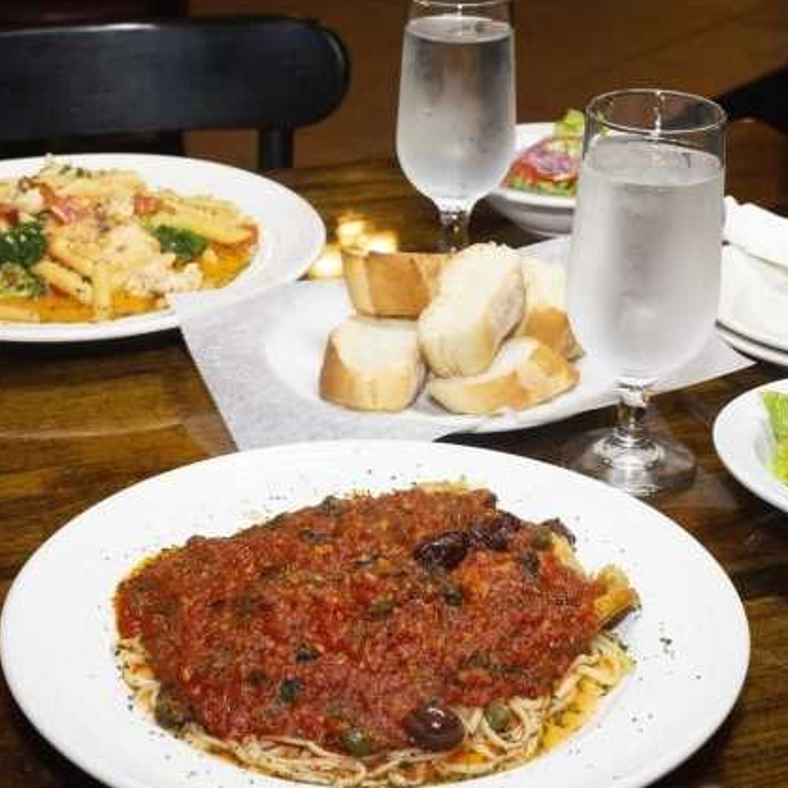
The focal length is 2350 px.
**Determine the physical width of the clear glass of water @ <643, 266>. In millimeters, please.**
67mm

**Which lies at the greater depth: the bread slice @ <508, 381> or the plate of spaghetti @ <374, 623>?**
The bread slice

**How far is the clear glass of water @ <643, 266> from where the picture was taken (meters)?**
1.064m

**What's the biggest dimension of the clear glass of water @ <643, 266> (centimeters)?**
18.2cm

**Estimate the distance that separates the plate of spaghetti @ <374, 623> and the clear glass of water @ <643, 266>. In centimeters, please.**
23.3cm

